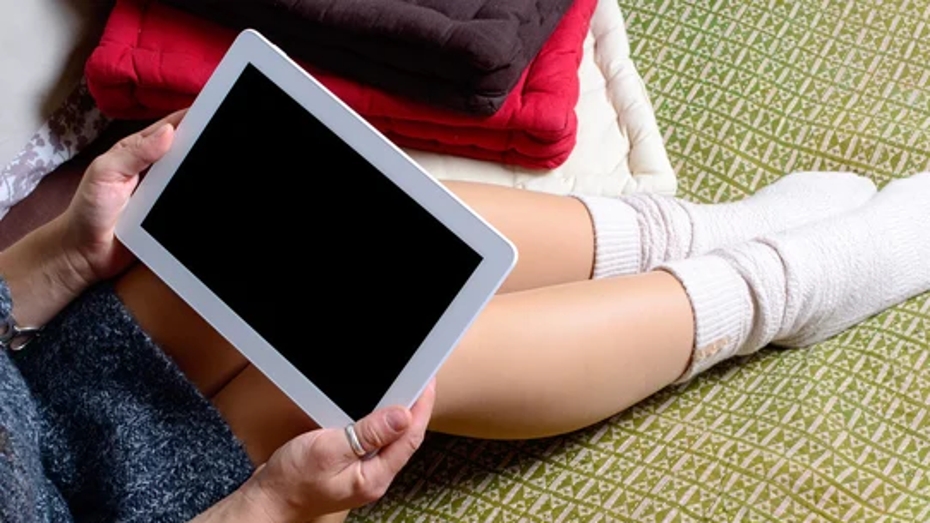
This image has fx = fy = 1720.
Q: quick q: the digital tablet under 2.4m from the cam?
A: yes
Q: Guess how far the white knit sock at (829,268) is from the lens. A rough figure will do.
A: 1.5m
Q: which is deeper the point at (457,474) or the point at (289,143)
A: the point at (457,474)
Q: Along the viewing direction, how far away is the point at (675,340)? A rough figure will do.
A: 1.5m
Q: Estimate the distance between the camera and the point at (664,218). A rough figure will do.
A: 1.6m
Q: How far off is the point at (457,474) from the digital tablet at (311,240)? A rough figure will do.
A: 0.3m
